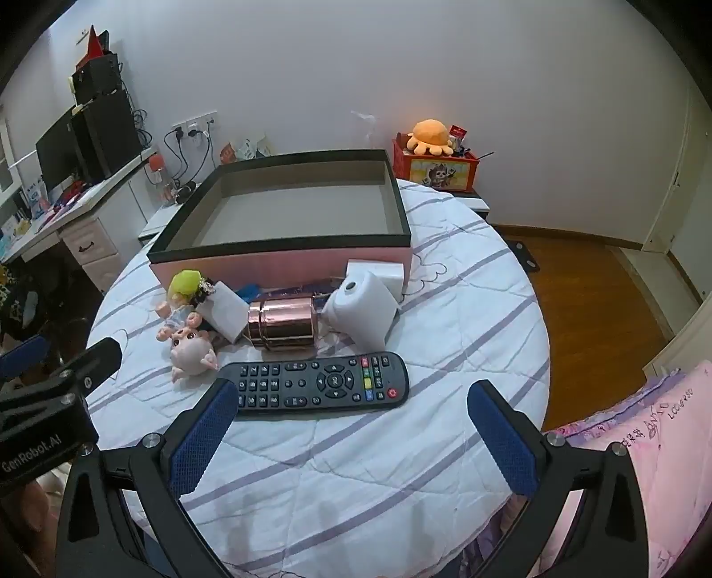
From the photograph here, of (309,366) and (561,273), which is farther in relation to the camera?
(561,273)

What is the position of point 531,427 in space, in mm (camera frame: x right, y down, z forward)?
(59, 40, 69)

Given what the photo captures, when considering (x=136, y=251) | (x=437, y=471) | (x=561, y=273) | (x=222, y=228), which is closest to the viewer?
(x=437, y=471)

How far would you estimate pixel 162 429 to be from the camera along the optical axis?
6.87 inches

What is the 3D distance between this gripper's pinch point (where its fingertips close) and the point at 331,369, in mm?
79

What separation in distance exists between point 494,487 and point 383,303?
0.547 feet

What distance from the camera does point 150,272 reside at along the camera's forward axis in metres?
0.302

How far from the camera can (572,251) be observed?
1.430 meters

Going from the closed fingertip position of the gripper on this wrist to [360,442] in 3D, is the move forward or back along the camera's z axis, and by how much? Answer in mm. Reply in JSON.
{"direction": "forward", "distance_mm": 44}

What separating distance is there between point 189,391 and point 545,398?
311mm

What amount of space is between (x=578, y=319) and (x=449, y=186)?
3.172 feet

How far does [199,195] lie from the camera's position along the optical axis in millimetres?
338

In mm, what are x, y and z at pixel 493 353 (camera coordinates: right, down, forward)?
(123, 42, 213)

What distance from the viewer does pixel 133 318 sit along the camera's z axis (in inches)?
9.95

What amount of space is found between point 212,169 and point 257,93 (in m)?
0.431

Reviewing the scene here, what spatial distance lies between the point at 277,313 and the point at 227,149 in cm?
114.0

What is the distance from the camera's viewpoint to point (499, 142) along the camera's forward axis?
1031 millimetres

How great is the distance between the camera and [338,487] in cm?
15.3

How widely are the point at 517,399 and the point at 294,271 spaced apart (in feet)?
0.756

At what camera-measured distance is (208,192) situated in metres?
0.364

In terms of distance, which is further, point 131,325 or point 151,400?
point 131,325

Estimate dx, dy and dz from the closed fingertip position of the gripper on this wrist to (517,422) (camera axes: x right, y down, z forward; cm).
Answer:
(5.4, 0.3, -5.5)

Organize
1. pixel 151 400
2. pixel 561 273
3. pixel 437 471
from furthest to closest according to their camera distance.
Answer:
pixel 561 273, pixel 151 400, pixel 437 471

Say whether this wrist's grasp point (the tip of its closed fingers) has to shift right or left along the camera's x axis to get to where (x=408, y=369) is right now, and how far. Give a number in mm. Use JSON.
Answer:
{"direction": "right", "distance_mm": 44}

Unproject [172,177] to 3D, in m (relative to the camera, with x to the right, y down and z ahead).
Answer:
(-0.891, -0.637, 1.040)

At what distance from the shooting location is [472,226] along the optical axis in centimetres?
33.3

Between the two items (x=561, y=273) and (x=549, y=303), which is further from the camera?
(x=561, y=273)
